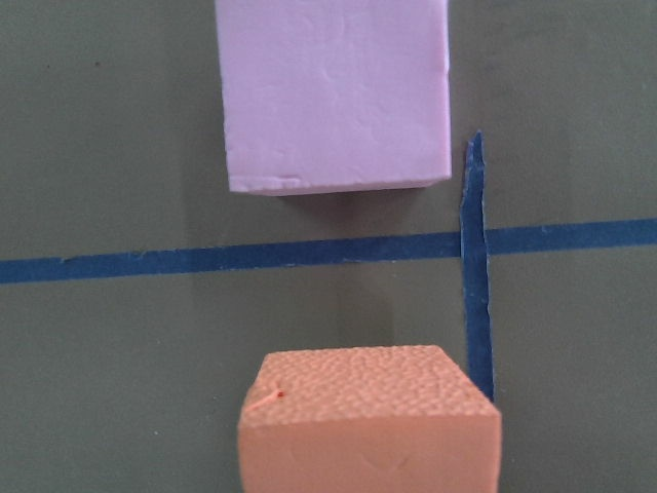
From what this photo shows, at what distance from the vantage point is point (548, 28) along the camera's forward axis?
0.17 metres

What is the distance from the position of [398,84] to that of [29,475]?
222 mm

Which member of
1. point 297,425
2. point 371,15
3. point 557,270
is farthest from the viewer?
point 557,270

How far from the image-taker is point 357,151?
12.6 cm

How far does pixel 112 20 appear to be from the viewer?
188mm

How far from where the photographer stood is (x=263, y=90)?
0.415ft

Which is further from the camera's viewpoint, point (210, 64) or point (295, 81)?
point (210, 64)

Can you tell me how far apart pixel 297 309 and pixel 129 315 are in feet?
0.23

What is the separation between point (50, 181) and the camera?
19.5 cm

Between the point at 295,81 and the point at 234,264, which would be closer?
the point at 295,81

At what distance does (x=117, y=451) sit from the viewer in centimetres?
20.3

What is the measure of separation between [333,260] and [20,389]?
14.7 cm

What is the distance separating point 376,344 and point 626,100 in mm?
130

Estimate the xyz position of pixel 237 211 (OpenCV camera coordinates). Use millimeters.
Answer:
(-36, -15, 190)

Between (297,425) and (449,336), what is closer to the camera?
(297,425)

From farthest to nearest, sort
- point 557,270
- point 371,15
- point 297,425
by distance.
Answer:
1. point 557,270
2. point 371,15
3. point 297,425

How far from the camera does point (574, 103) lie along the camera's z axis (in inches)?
6.91

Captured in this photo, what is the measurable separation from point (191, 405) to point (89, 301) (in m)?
0.06

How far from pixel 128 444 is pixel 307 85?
0.17 m

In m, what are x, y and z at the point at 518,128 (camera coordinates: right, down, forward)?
(0.071, -0.045, 0.178)

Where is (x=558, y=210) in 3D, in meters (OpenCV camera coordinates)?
(0.086, -0.015, 0.179)

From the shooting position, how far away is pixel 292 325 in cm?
19.2

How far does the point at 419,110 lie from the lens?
0.12 metres
